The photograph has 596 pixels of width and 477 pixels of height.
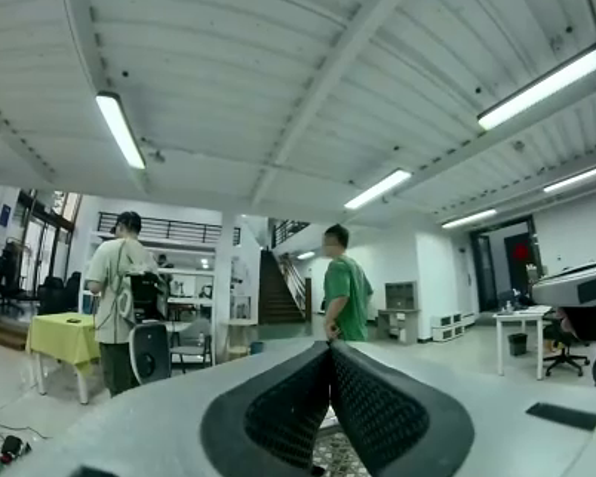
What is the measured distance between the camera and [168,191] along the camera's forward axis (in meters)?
3.67

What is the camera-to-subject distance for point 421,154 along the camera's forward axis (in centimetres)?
256.3

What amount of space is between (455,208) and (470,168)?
1.66 meters

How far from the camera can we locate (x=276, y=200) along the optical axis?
13.785 ft

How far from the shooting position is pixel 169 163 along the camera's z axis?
2.93 meters

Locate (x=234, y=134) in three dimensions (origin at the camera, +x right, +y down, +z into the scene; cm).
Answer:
(-73.0, -117.5, 238.0)

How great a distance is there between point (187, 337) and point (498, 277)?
672.1 cm

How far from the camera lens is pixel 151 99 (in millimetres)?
1790

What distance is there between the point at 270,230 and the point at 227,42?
520.8cm

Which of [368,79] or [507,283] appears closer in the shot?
[368,79]

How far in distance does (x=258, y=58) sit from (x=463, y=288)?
6.06 m

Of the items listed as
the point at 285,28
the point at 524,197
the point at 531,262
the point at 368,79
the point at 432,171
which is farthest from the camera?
the point at 531,262

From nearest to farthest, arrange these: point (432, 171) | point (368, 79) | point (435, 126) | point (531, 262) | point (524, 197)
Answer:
point (368, 79) → point (435, 126) → point (432, 171) → point (524, 197) → point (531, 262)

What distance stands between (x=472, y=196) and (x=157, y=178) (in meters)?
5.68

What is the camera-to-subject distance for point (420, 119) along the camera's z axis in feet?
6.41

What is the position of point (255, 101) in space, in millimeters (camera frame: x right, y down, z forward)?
(-421, -1284, 1910)

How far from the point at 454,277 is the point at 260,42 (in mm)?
5696

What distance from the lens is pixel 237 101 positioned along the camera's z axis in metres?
1.91

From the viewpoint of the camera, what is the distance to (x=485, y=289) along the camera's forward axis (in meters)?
4.65

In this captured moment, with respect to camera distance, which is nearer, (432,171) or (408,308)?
(432,171)

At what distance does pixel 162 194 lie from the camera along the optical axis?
3623 millimetres

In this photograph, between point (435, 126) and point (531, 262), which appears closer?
point (435, 126)

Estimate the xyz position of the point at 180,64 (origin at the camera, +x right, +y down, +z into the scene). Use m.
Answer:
(-0.995, -1.396, 1.459)
